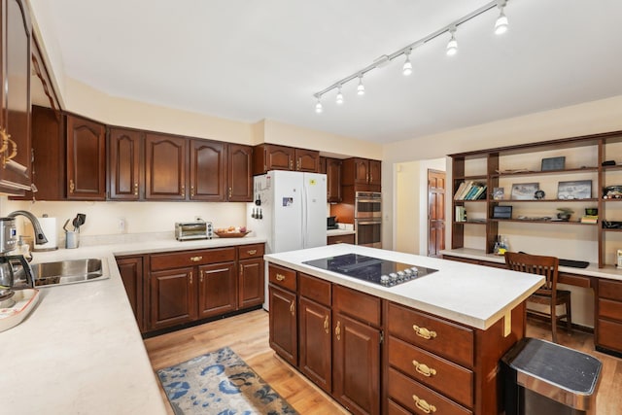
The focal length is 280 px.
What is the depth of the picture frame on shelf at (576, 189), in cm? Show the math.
Edge pixels: (557, 190), (592, 189)
Real size ≈ 38.4 cm
Apparent size = √((592 - 557)² + (190 - 189)²) = 35 px
Depth = focal length · real size / apparent size = 280 · 38.4 / 35 = 307.2 cm
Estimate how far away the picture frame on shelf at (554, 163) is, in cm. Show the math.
Edge pixels: (540, 165), (565, 162)
Real size ≈ 28.1 cm
Apparent size = √((565 - 540)² + (165 - 162)²) = 25 px
Depth = focal length · real size / apparent size = 280 · 28.1 / 25 = 314.7 cm
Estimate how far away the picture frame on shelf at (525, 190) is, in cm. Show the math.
Edge pixels: (511, 189), (539, 189)
Real size ≈ 34.8 cm
Apparent size = 539 - 511 = 28 px
Depth = focal length · real size / apparent size = 280 · 34.8 / 28 = 348.0 cm
